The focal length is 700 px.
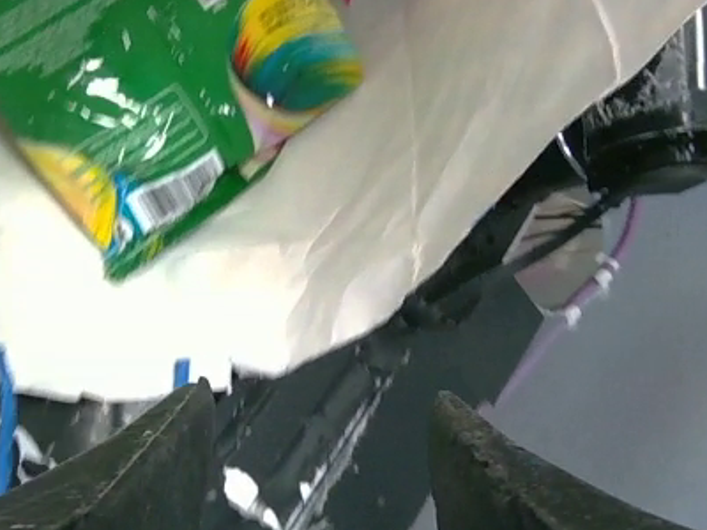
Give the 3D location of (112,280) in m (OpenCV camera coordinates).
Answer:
(-0.088, 0.006, 0.249)

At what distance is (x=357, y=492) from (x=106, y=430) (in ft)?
0.386

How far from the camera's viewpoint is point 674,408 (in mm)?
450

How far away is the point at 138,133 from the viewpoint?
0.233 meters

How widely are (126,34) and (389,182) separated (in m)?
0.123

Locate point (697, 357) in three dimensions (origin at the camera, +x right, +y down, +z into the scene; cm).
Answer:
(23.1, 6.3, 47.0)

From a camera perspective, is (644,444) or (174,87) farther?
(644,444)

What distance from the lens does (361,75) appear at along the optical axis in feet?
0.943

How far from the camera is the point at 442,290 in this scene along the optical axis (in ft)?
1.113

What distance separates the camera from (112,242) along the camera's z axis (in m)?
0.240

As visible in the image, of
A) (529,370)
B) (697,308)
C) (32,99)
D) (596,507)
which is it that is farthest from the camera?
(697,308)

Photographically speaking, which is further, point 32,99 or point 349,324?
point 349,324

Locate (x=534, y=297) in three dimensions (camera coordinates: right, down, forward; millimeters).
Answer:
(100, 19, 389)

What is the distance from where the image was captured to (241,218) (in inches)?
10.89

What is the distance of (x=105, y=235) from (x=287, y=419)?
0.369ft

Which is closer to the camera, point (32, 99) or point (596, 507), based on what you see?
point (596, 507)

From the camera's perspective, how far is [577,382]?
40.1cm

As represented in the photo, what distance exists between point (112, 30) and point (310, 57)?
71 mm

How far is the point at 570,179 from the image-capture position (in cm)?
32.5

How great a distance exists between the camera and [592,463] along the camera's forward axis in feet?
1.313

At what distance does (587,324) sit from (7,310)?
1.026 ft

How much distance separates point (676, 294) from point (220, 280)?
32.8cm

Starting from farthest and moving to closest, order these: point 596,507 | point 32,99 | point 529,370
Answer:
point 529,370 > point 32,99 > point 596,507
